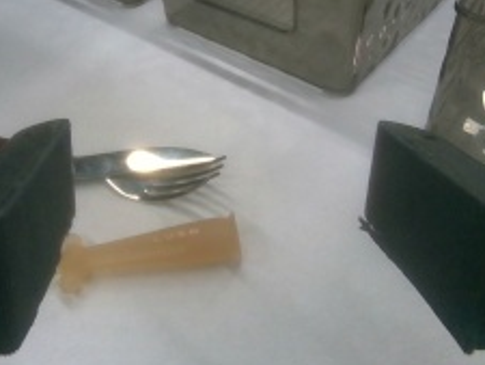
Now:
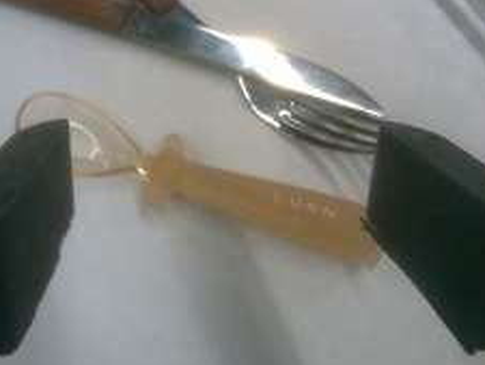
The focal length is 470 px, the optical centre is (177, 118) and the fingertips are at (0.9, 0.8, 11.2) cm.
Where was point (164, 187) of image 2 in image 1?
[76, 273]
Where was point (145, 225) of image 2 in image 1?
[72, 311]
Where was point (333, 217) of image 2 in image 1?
[198, 232]
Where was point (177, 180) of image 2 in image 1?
[84, 262]
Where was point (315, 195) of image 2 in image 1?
[182, 225]
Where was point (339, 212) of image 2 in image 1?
[201, 228]
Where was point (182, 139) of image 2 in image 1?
[77, 235]
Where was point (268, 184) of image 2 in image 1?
[148, 234]
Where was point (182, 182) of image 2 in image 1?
[88, 262]
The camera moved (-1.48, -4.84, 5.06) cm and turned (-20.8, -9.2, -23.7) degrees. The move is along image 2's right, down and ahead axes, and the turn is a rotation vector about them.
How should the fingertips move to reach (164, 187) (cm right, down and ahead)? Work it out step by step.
Match in image 1: (76, 273)
Lens distortion: small
Without the rotation = (76, 273) rotated by (20.8, 9.2, 23.7) degrees = (138, 65)
Disparity in y = 65 - 187 = -122 px
Pixels from centre = 65 - 118 = -53 px
Depth = (focal length · move down - pixels from centre · move ahead) / disparity = (470 · (-4.84) - (-53) · 5.06) / (-122) = (-2274.8 - (-268.18)) / (-122) = -2006.62 / (-122) = 16.4 cm
Right of the camera = (x - centre x) · depth / focal length = (164 - 177) · 16.4 / 470 = -0.5 cm
Down from the camera = (y - centre y) · depth / focal length = (187 - 118) · 16.4 / 470 = 2.4 cm
Offset = (right, down, depth) - fingertips = (-0.5, 2.4, 16.4) - (0.9, 0.8, 11.2) = (-1.4, 1.6, 5.2) cm
Would the fingertips close on that exact spot? no
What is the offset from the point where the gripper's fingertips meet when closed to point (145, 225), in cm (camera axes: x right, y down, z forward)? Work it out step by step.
Match in image 1: (72, 311)
Lens distortion: small
Without the rotation = (72, 311) rotated by (20.8, 9.2, 23.7) degrees = (123, 94)
Disparity in y = 94 - 225 = -131 px
Pixels from centre = 94 - 118 = -24 px
Depth = (focal length · move down - pixels from centre · move ahead) / disparity = (470 · (-4.84) - (-24) · 5.06) / (-131) = (-2274.8 - (-121.44)) / (-131) = -2153.36 / (-131) = 16.4 cm
Right of the camera = (x - centre x) · depth / focal length = (145 - 177) · 16.4 / 470 = -1.1 cm
Down from the camera = (y - centre y) · depth / focal length = (225 - 118) · 16.4 / 470 = 3.7 cm
Offset = (right, down, depth) - fingertips = (-1.1, 3.7, 16.4) - (0.9, 0.8, 11.2) = (-2.0, 2.9, 5.2) cm
Would the fingertips close on that exact spot? no
